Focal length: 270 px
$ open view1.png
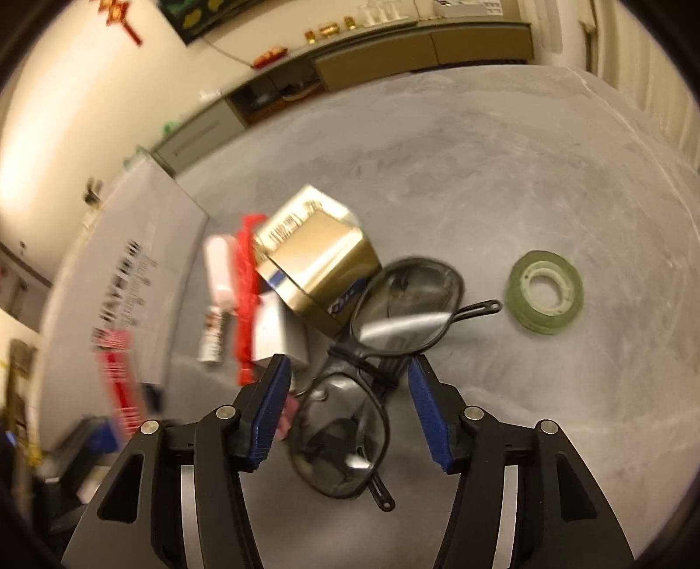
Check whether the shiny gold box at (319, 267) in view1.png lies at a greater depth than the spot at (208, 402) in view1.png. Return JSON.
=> {"answer": false}
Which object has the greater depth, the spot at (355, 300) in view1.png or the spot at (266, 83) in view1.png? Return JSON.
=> {"answer": "spot at (266, 83) in view1.png"}
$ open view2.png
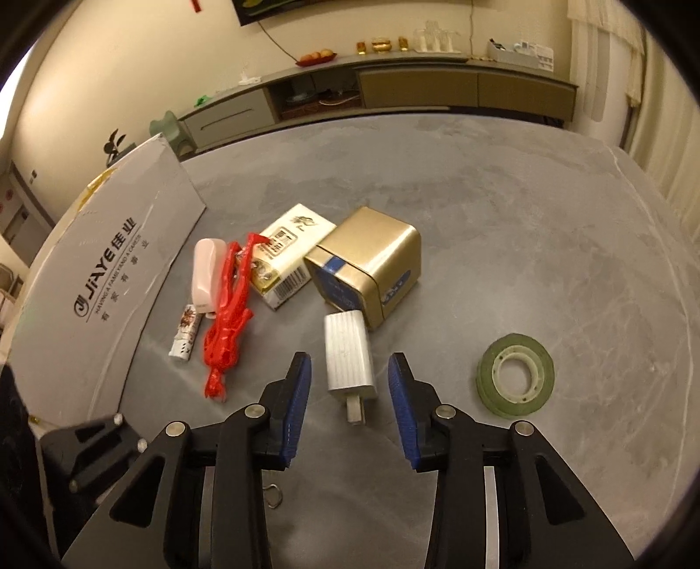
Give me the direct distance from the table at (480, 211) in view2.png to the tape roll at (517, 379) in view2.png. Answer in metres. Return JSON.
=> {"answer_m": 0.145}
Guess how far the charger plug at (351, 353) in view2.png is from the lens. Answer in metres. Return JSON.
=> {"answer_m": 0.130}
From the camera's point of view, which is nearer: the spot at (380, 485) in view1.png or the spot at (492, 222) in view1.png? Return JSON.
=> {"answer": "spot at (380, 485) in view1.png"}
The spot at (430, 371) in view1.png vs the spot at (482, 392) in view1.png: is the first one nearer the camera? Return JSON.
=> {"answer": true}
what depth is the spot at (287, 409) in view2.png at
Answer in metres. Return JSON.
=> {"answer_m": 0.079}
